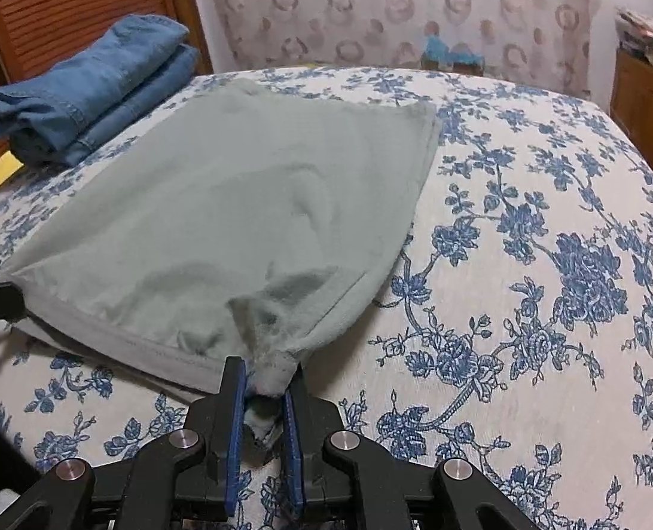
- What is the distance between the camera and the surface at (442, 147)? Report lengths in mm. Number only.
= 245
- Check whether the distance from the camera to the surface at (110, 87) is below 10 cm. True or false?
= False
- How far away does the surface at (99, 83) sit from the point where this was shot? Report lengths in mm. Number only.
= 296
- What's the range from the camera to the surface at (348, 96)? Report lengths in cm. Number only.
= 32.8
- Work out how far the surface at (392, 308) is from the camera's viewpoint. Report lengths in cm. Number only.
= 15.0
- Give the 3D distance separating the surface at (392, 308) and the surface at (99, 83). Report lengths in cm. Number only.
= 36.1
